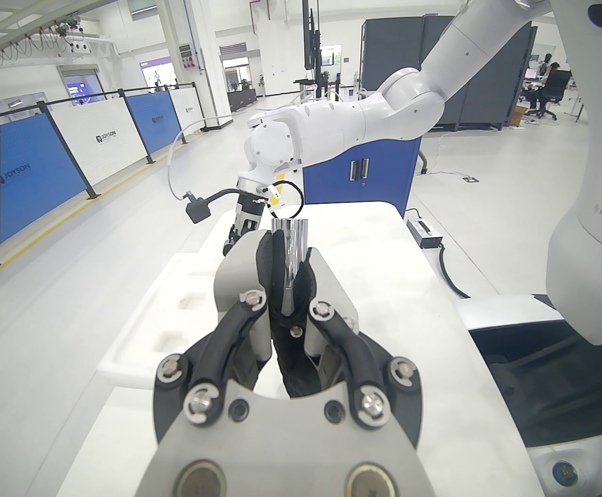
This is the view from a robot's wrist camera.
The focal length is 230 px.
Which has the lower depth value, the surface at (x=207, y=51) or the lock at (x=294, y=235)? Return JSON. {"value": "lock at (x=294, y=235)"}
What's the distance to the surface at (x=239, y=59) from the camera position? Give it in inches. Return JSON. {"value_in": 236.2}
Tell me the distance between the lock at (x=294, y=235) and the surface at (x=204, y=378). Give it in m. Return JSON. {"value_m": 0.069}
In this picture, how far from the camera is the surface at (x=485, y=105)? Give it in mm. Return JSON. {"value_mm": 3552}
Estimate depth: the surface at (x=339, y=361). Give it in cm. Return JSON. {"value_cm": 7.5}
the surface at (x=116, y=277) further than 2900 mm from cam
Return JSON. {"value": false}
